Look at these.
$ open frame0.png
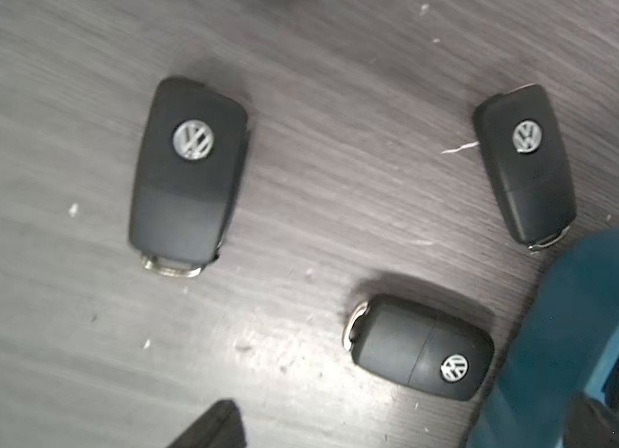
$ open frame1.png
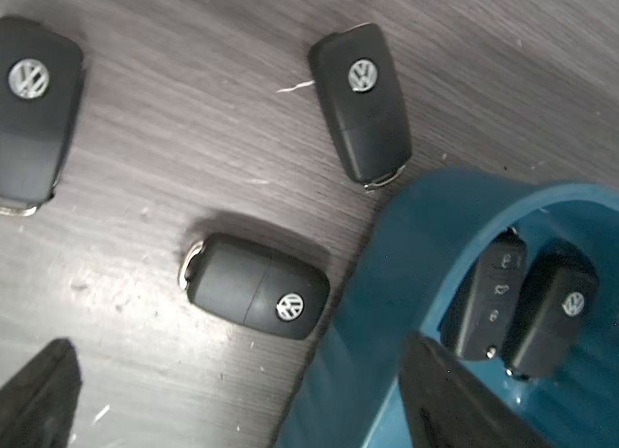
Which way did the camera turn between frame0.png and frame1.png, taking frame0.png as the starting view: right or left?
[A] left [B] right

[B]

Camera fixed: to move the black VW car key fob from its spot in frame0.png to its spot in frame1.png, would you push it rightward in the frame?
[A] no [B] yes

[A]

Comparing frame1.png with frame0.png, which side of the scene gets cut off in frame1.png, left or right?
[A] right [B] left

[B]

